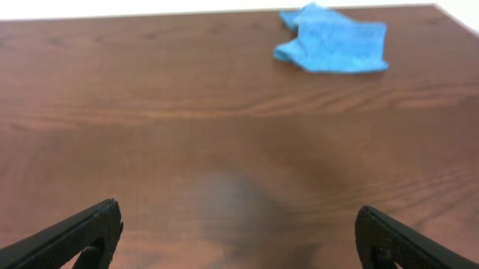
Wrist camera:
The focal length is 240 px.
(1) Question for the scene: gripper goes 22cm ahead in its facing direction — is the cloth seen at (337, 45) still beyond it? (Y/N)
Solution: Y
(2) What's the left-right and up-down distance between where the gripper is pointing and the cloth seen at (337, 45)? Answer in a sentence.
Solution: The offset is 17.5cm to the right and 3.4cm up.
